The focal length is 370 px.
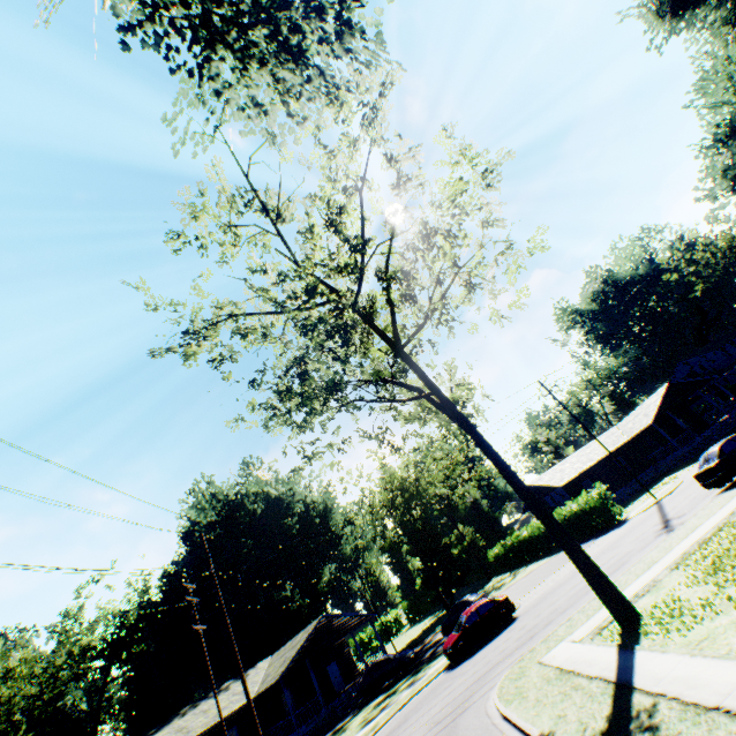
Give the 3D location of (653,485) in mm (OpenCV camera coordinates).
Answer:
(27636, 11332, 35763)

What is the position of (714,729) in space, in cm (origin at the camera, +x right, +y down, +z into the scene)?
(523, 546, 557)

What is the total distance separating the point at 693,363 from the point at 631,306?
16623 mm

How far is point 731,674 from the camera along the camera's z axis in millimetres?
6394

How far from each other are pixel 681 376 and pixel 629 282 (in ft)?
66.9

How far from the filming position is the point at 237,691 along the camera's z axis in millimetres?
31345

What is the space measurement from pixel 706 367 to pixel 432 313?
73.0 metres

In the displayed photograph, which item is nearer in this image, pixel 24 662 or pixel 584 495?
pixel 584 495

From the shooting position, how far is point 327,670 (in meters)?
34.7

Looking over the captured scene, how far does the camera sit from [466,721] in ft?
39.7

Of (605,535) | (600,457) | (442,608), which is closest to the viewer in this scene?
(605,535)

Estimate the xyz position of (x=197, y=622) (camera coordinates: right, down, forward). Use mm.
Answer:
(-10531, 15725, 22827)

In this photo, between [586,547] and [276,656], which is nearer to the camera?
[586,547]

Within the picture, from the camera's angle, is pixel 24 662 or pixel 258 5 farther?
pixel 24 662

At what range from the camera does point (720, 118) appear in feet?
67.7

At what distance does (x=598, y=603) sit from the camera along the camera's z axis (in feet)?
46.3

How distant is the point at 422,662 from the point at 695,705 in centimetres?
2661

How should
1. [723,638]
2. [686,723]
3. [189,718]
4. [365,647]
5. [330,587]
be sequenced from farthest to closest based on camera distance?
[365,647] → [330,587] → [189,718] → [723,638] → [686,723]

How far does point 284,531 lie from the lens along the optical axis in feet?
180

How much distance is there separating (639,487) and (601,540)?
1829 centimetres

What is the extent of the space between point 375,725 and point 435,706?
18.4 feet

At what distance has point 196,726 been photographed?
2741 centimetres

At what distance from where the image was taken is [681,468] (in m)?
33.8
